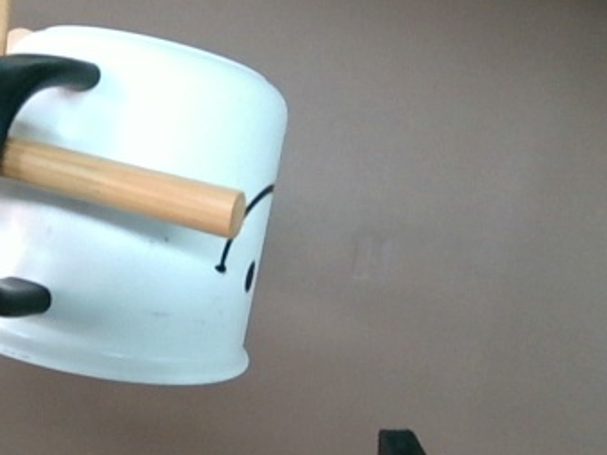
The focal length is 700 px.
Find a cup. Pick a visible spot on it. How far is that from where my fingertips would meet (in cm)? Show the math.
Where the fingertips would meet: pixel (177, 449), depth ≈ 16.4 cm
Cup: pixel (149, 304), depth ≈ 17.8 cm
Ahead = object depth - fingertip depth = 17.8 - 16.4 = 1.4 cm
Right of the fingertips ≈ -0.8 cm
Down from the fingertips ≈ -3.2 cm
Distance = √(ahead² + right² + down²) = √(1.4² + (-0.8)² + (-3.2)²) = 3.6 cm
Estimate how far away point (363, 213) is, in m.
0.473
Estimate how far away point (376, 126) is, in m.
0.477
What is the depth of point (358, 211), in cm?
47.2
